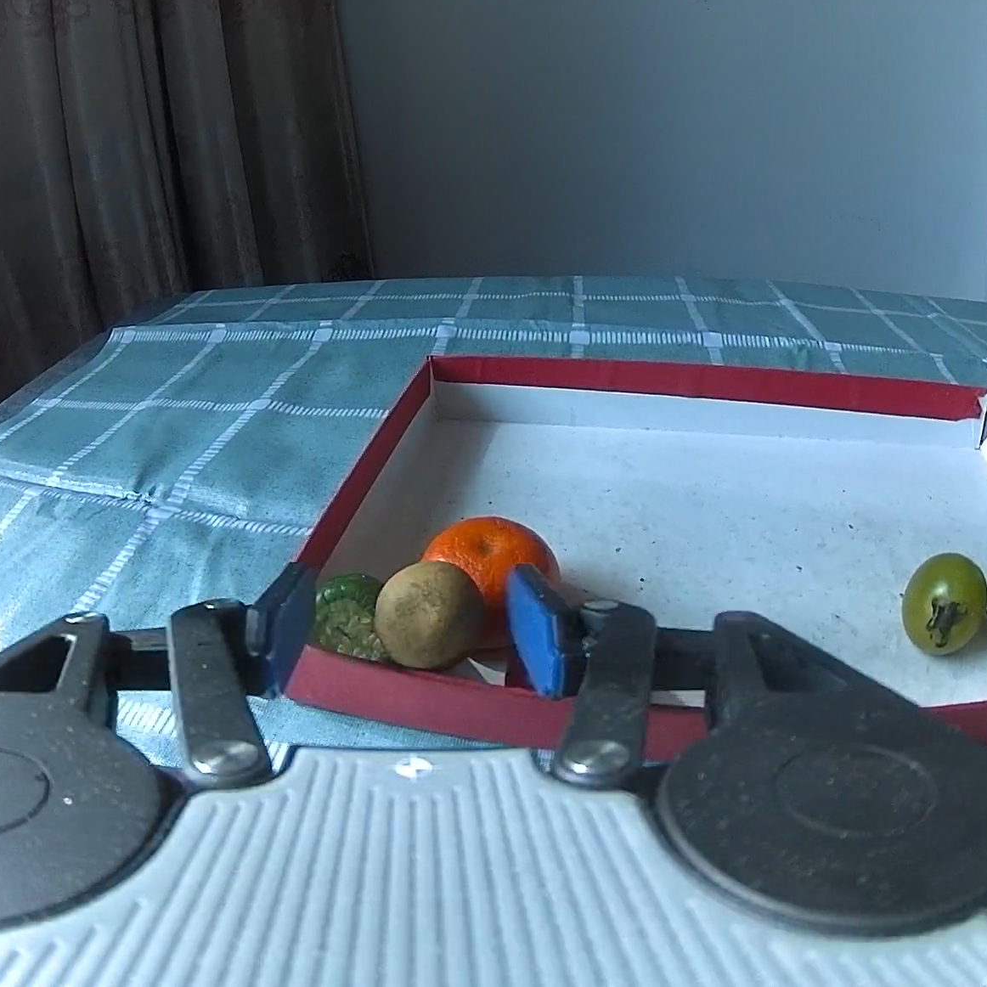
Q1. What is the depth value of the brown round fruit at (431, 609)? Use mm. Return JSON.
A1. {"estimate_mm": 152}

Q2. For a two-finger grasp, how wide is the brown round fruit at (431, 609)? Use mm. Return JSON.
A2. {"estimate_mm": 28}

